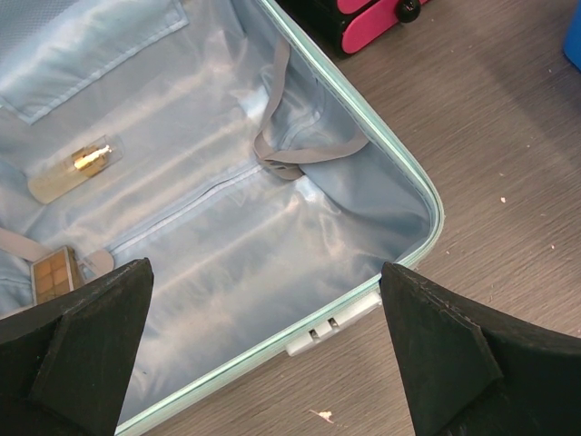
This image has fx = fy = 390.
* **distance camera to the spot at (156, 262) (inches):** 17.3
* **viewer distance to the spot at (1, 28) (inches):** 16.7
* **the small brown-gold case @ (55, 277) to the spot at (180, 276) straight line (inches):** 5.7
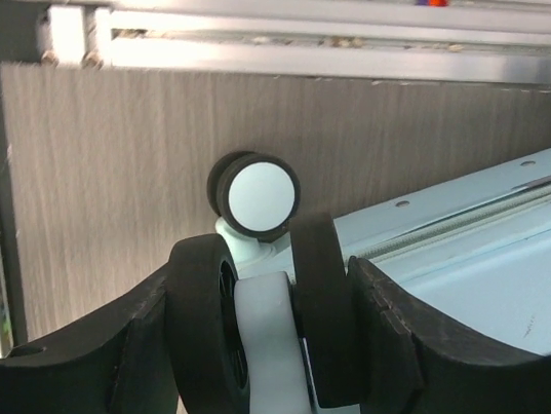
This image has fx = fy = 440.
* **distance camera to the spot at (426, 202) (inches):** 13.3
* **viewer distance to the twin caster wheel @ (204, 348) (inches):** 4.2
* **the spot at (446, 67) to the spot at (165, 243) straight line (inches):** 10.3
